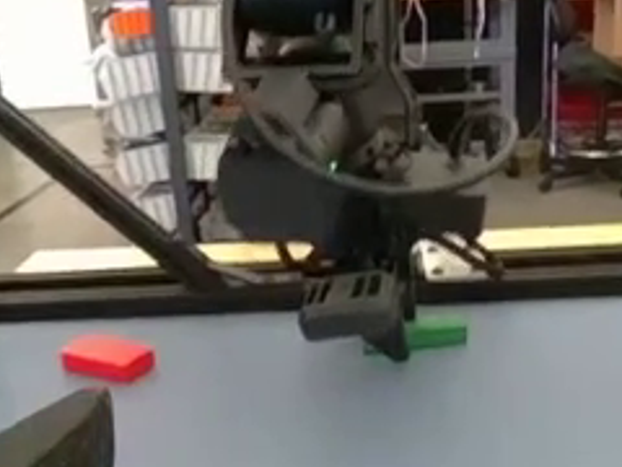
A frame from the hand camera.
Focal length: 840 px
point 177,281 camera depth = 67cm
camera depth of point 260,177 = 43cm
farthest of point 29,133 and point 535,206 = point 535,206
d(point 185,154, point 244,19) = 223cm
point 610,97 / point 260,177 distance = 351cm
